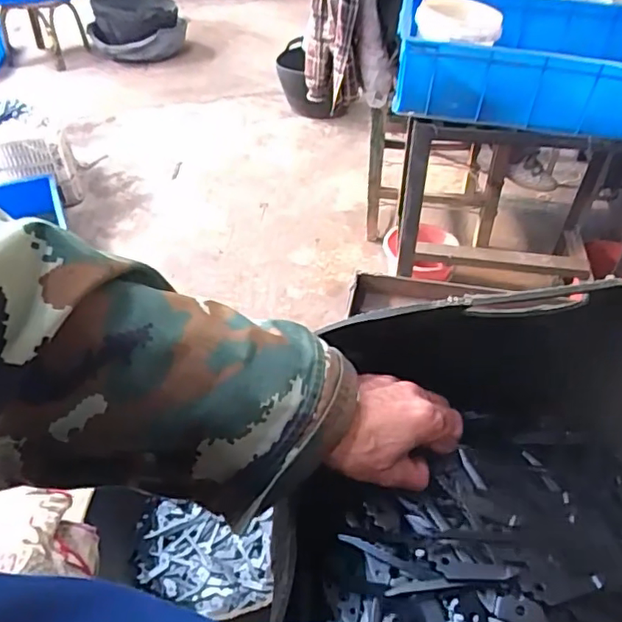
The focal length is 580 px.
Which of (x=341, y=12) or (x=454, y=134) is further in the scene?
(x=341, y=12)

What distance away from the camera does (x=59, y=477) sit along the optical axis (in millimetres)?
360

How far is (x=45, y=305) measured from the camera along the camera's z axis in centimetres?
28.8

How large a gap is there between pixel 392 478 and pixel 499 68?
0.863 m

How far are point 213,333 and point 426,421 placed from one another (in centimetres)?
16.7

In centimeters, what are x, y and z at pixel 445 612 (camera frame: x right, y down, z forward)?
(9.3, 20.8, 39.0)

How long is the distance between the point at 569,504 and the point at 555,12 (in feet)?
3.809

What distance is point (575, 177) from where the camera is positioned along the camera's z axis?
90.11 inches

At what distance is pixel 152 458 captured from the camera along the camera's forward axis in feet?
1.172

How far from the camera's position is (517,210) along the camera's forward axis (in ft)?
7.320

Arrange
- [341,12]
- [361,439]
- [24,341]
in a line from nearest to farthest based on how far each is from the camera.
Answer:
[24,341] < [361,439] < [341,12]

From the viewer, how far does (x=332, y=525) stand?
0.426m

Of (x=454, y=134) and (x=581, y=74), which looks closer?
(x=581, y=74)

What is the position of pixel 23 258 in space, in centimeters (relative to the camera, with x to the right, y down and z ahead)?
(-13.9, -2.6, 28.8)

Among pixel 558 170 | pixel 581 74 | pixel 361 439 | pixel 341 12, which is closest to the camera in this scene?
pixel 361 439

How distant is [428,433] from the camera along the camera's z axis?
0.411m

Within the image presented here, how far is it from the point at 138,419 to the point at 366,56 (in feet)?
4.703

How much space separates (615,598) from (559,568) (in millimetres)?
40

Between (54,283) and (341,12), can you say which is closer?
(54,283)

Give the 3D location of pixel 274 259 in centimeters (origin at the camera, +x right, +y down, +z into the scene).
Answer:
(-12.3, -17.7, 200.6)

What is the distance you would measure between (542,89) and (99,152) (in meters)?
2.052

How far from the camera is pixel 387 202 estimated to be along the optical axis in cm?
189.6

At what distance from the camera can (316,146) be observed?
2.531 m
